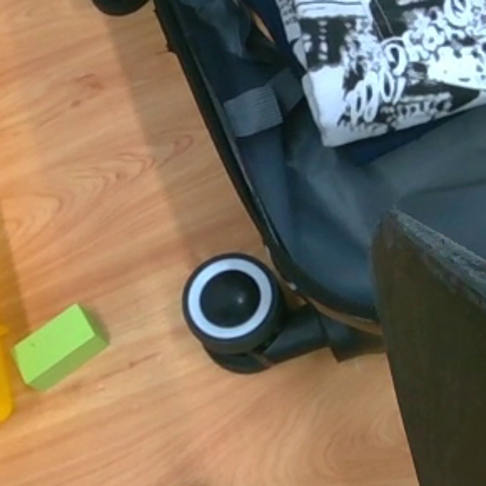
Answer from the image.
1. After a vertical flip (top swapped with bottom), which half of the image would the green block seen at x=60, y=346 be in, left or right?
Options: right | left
left
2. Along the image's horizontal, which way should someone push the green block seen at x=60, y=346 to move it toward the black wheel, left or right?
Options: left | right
right
